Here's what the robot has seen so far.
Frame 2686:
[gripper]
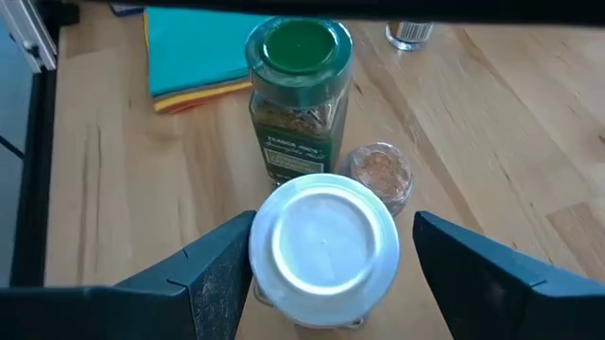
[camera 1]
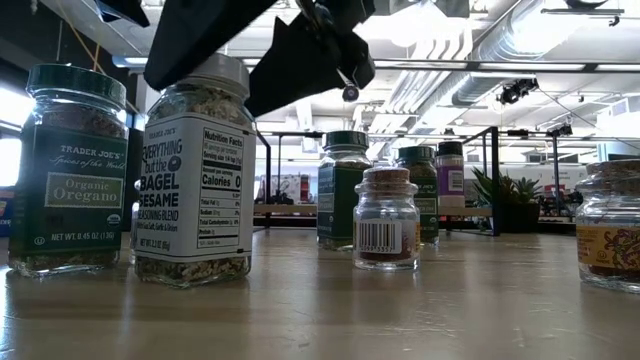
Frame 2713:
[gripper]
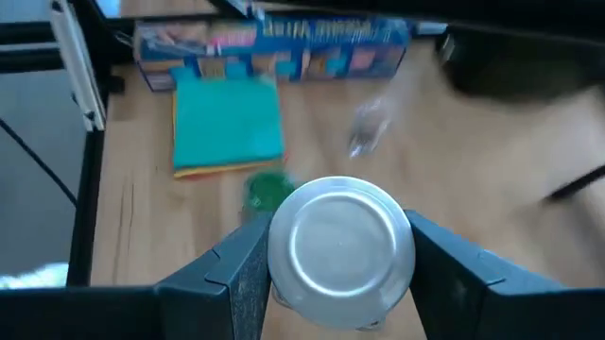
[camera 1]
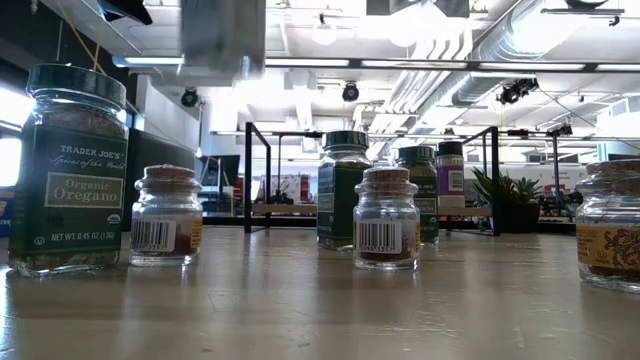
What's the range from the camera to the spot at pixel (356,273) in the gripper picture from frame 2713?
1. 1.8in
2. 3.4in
2. 3.4in
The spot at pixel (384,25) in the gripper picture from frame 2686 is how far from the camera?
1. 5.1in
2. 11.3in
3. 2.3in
2. 11.3in
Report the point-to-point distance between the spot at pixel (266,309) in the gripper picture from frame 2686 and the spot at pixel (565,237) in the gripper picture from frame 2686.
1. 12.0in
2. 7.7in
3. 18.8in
2. 7.7in
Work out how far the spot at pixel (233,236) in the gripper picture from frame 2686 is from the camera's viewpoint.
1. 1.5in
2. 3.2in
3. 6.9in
2. 3.2in
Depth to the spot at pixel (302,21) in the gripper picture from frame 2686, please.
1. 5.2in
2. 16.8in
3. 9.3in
1. 5.2in
